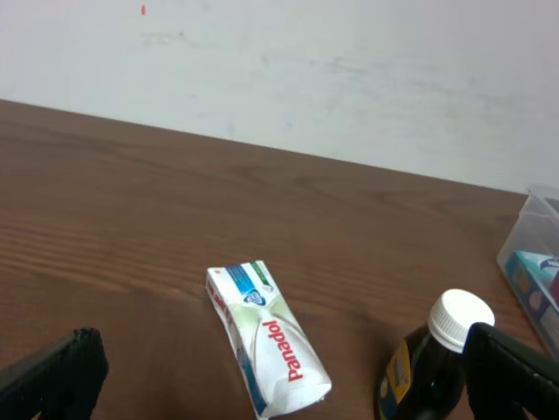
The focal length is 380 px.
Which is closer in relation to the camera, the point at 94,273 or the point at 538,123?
the point at 94,273

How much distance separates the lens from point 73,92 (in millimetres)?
583

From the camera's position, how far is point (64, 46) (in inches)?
21.49

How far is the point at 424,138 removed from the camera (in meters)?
0.601

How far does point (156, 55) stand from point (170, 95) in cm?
5.9

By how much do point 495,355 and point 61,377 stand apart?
0.302 feet

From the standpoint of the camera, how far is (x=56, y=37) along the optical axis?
1.772 ft

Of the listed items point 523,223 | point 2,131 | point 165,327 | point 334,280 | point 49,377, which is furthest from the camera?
point 2,131

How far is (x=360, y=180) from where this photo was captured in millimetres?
582

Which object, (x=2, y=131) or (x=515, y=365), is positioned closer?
(x=515, y=365)

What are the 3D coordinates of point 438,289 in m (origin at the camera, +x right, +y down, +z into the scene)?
(0.166, 0.084, 0.396)

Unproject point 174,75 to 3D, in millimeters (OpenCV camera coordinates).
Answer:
(-158, -201, 563)

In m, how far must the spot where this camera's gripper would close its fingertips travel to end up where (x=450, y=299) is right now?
0.154

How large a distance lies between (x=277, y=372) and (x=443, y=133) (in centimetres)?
49.1

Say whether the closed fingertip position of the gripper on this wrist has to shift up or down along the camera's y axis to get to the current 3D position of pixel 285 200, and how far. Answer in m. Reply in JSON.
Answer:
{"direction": "up", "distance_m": 0.047}

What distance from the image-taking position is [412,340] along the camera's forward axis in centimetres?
23.5

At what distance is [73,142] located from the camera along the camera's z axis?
52.0 centimetres

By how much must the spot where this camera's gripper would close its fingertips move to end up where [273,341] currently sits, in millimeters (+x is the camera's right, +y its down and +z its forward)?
(-3, 57, 166)

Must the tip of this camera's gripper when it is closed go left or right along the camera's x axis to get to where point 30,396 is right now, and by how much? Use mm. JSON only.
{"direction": "left", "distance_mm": 44}

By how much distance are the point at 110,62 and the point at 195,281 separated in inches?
15.59

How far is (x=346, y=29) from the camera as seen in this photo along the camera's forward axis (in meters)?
0.521

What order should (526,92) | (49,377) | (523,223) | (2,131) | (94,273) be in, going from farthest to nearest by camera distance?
(526,92), (2,131), (523,223), (94,273), (49,377)

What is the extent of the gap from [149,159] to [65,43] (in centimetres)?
21.8

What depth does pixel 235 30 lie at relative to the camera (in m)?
0.527

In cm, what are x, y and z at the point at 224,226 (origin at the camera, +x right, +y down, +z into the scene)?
(-6.2, 1.9, 42.2)

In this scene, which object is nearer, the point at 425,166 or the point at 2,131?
the point at 2,131

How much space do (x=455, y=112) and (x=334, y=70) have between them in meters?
0.198
